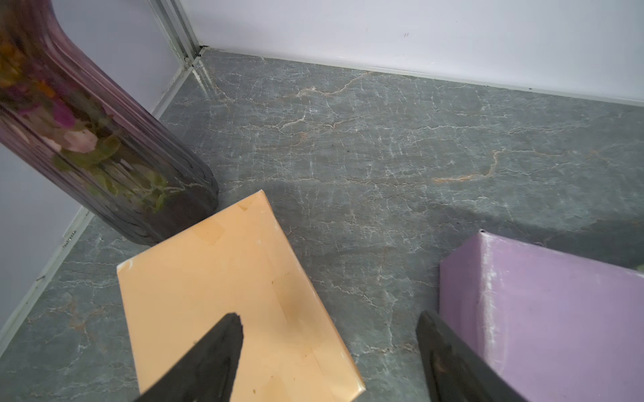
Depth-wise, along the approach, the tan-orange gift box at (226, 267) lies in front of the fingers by 3.1 in.
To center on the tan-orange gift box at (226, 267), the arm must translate left.
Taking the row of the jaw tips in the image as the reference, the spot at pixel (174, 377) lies below it.
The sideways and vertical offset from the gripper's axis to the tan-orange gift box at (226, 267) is 3.1 in to the left and 1.6 in down.
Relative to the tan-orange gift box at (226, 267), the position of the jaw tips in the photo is lower.
